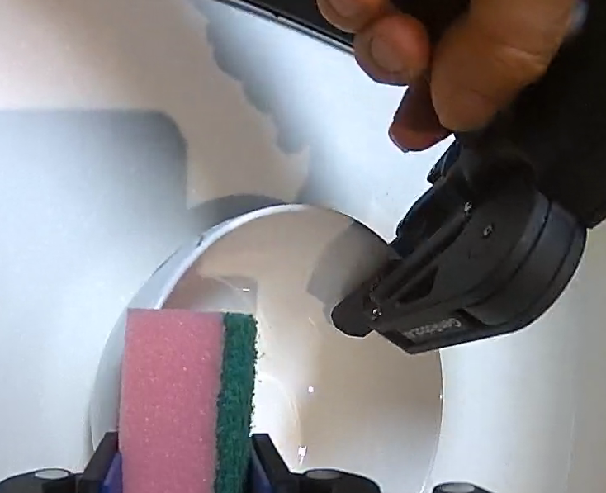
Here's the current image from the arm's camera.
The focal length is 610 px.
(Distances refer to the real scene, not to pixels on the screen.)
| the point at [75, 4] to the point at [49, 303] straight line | 145 mm. |
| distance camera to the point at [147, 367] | 121 mm. |
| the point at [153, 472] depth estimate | 117 mm. |
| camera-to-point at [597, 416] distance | 475 mm. |
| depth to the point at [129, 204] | 264 mm. |
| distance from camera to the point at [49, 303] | 234 mm. |
